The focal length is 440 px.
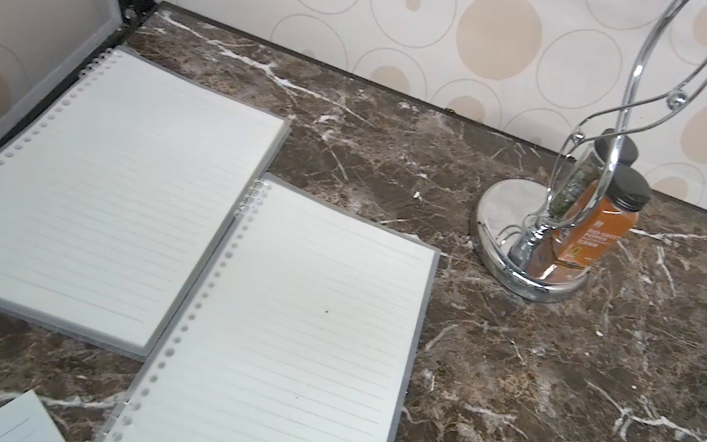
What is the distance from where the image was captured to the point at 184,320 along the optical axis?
1.203 feet

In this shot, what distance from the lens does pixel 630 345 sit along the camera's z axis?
42.3cm

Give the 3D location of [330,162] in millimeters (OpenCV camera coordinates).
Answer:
(-21, -58, 492)

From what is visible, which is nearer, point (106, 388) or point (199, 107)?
point (106, 388)

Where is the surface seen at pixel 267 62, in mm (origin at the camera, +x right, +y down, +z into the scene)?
(-97, -179, 564)

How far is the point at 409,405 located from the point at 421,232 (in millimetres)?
167

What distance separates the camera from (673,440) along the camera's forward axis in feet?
1.22

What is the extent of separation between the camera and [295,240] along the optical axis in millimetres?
422

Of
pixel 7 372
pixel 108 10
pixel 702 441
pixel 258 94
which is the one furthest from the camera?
pixel 108 10

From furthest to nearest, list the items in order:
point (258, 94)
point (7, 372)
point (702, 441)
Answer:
1. point (258, 94)
2. point (702, 441)
3. point (7, 372)

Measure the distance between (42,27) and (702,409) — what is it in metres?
0.77

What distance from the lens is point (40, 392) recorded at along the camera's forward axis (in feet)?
1.09

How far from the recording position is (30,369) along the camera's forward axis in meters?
0.34

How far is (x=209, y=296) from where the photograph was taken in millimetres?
381

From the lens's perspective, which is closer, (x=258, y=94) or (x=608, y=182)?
(x=608, y=182)

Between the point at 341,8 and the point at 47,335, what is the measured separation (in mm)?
430

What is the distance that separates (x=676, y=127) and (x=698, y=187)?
121mm

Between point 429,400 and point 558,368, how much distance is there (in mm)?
136

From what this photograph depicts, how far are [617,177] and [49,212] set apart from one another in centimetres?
47.5

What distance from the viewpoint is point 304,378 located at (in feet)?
1.16

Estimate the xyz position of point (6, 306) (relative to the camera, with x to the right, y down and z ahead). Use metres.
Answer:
(-0.235, 0.056, 0.356)

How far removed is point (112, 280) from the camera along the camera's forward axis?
0.38 m

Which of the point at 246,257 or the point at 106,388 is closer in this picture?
the point at 106,388
